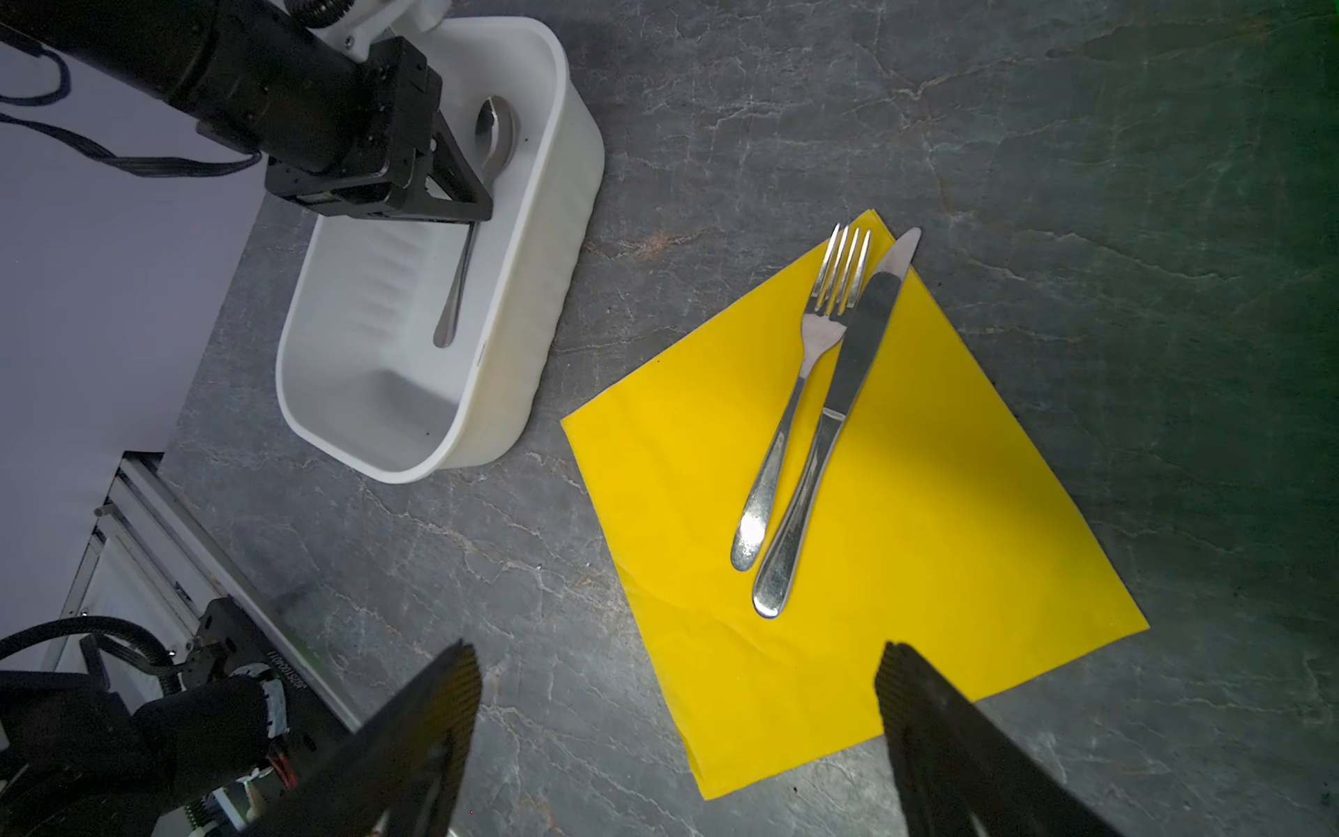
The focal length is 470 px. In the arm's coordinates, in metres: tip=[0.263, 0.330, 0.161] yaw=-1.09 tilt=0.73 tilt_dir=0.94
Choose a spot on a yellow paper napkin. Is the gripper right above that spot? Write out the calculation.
Yellow paper napkin: at (950, 559)
Spot straight below the gripper: (783, 567)
Error right in the image ≈ 0.072 m
Error up in the image ≈ 0.005 m
Image right, in the arm's axes = (cos(yaw), sin(yaw)) = (cos(-1.09), sin(-1.09)) = (0.462, -0.887)
Image up, in the arm's axes = (-sin(yaw), cos(yaw)) = (0.887, 0.462)
Move = error right × image right + error up × image up = 0.072 × (0.462, -0.887) + 0.005 × (0.887, 0.462) = (0.038, -0.062) m
Goal = tip + move = (0.263, 0.330) + (0.038, -0.062) = (0.301, 0.268) m
Length of the move = √(0.038² + (-0.062)²) = 0.073 m
Lined up (within 0.02 m)? 0.073 ≥ 0.02, so no
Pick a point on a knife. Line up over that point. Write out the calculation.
Knife: at (872, 315)
Spot straight below the gripper: (783, 567)
Error right in the image ≈ 0.047 m
Error up in the image ≈ 0.112 m
Image right, in the arm's axes = (cos(yaw), sin(yaw)) = (cos(-1.09), sin(-1.09)) = (0.462, -0.887)
Image up, in the arm's axes = (-sin(yaw), cos(yaw)) = (0.887, 0.462)
Move = error right × image right + error up × image up = 0.047 × (0.462, -0.887) + 0.112 × (0.887, 0.462) = (0.121, 0.010) m
Goal = tip + move = (0.263, 0.330) + (0.121, 0.010) = (0.384, 0.340) m
Length of the move = √(0.121² + 0.010²) = 0.121 m
Lined up before moving (within 0.02 m)? 0.121 ≥ 0.02, so no
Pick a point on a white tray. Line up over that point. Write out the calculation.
White tray: at (406, 408)
Spot straight below the gripper: (783, 567)
Error right in the image ≈ -0.258 m
Error up in the image ≈ 0.089 m
Image right, in the arm's axes = (cos(yaw), sin(yaw)) = (cos(-1.09), sin(-1.09)) = (0.462, -0.887)
Image up, in the arm's axes = (-sin(yaw), cos(yaw)) = (0.887, 0.462)
Move = error right × image right + error up × image up = -0.258 × (0.462, -0.887) + 0.089 × (0.887, 0.462) = (-0.040, 0.270) m
Goal = tip + move = (0.263, 0.330) + (-0.040, 0.270) = (0.223, 0.600) m
Length of the move = √((-0.040)² + 0.270²) = 0.273 m
Lined up before moving (within 0.02 m)? 0.273 ≥ 0.02, so no
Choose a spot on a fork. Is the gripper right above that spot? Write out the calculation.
Fork: at (834, 294)
Spot straight below the gripper: (783, 567)
Error right in the image ≈ 0.031 m
Error up in the image ≈ 0.125 m
Image right, in the arm's axes = (cos(yaw), sin(yaw)) = (cos(-1.09), sin(-1.09)) = (0.462, -0.887)
Image up, in the arm's axes = (-sin(yaw), cos(yaw)) = (0.887, 0.462)
Move = error right × image right + error up × image up = 0.031 × (0.462, -0.887) + 0.125 × (0.887, 0.462) = (0.125, 0.030) m
Goal = tip + move = (0.263, 0.330) + (0.125, 0.030) = (0.388, 0.360) m
Length of the move = √(0.125² + 0.030²) = 0.129 m
Lined up (within 0.02 m)? 0.129 ≥ 0.02, so no
